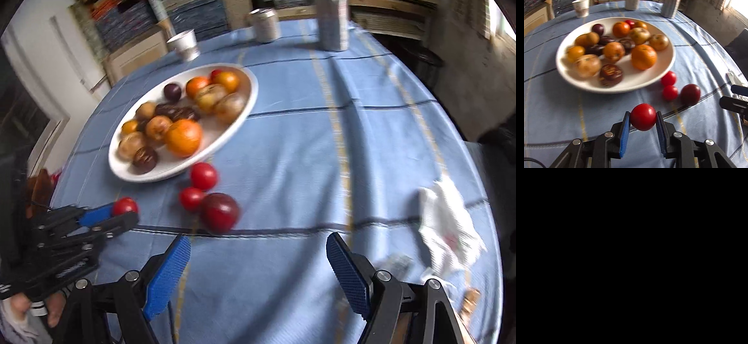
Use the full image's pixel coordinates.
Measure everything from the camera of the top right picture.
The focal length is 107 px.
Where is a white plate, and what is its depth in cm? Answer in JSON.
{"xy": [667, 64], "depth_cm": 19.0}
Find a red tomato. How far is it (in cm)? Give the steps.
Pixel: (643, 116)
Edge pixels: (635, 127), (652, 106)
Apparent span = √((652 - 635)² + (127 - 106)²) = 27 px
Physical span ≈ 2.9 cm
Depth = focal length × physical span / apparent span = 107 × 2.9 / 27 = 11.5 cm
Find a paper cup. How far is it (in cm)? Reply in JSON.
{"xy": [581, 7], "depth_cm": 28.1}
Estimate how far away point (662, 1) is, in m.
1.02
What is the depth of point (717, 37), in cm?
108.4
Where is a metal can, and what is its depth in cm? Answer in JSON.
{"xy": [632, 0], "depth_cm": 34.7}
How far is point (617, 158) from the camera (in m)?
0.06
